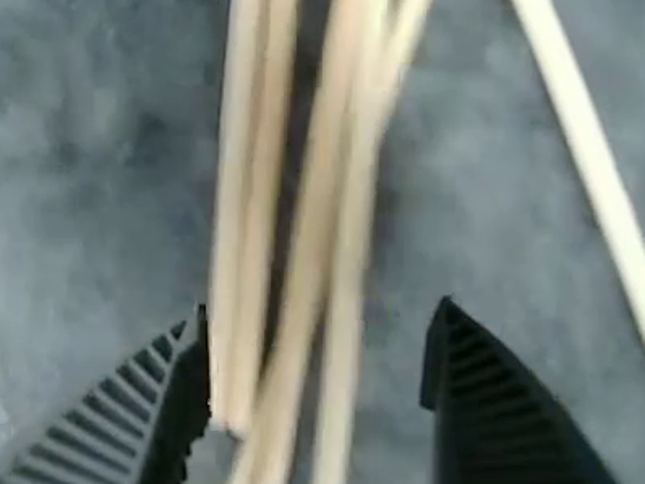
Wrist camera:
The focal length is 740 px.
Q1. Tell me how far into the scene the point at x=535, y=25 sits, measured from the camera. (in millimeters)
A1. 133 millimeters.

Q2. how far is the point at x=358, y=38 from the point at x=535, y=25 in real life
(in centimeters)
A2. 3.1 centimeters.

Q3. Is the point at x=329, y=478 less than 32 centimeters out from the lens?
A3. Yes.

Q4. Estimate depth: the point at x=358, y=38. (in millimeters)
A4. 133 millimeters.

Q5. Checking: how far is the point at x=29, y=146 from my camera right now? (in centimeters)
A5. 14.6 centimeters.

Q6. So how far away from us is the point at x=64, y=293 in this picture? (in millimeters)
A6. 154 millimeters.

